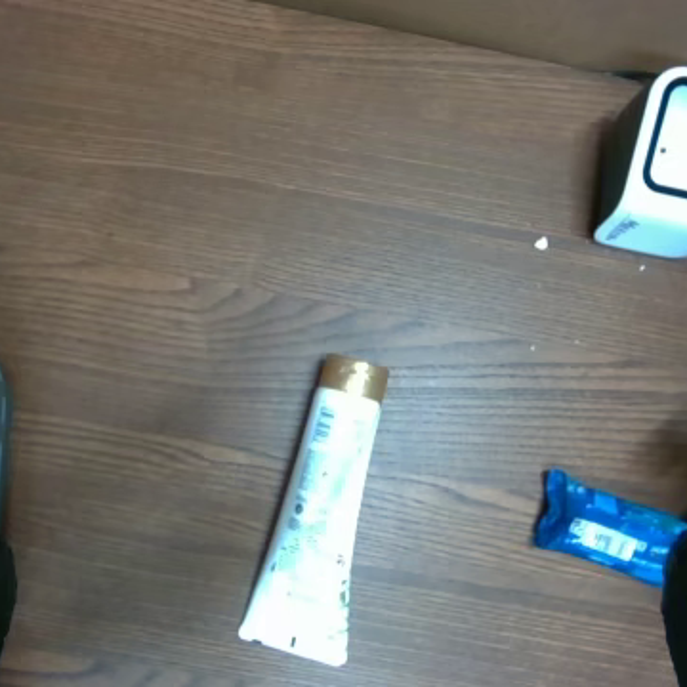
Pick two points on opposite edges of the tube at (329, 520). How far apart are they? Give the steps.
Physical span ~ 21.0 cm
Opposite edges: (290, 651), (376, 366)
Span in the image = sqrt((376 - 290)**2 + (651 - 366)**2) = 298 px
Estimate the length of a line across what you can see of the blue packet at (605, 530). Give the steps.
Physical span ~ 5.1 cm
Opposite edges: (593, 562), (619, 498)
Span in the image = sqrt((619 - 593)**2 + (562 - 498)**2) = 69 px
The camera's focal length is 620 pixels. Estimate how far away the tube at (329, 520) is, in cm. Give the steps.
Depth = focal length * physical span / span in the image = 620 * 21.0 / 298 = 43.7 cm
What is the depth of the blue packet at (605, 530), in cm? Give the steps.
Depth = focal length * physical span / span in the image = 620 * 5.1 / 69 = 45.8 cm
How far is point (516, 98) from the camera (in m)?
0.538
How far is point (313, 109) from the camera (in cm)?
52.1
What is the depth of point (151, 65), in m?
0.517
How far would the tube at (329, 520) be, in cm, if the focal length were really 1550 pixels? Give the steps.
Depth = focal length * physical span / span in the image = 1550 * 21.0 / 298 = 109.2 cm
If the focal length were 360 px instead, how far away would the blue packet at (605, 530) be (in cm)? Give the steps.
Depth = focal length * physical span / span in the image = 360 * 5.1 / 69 = 26.6 cm
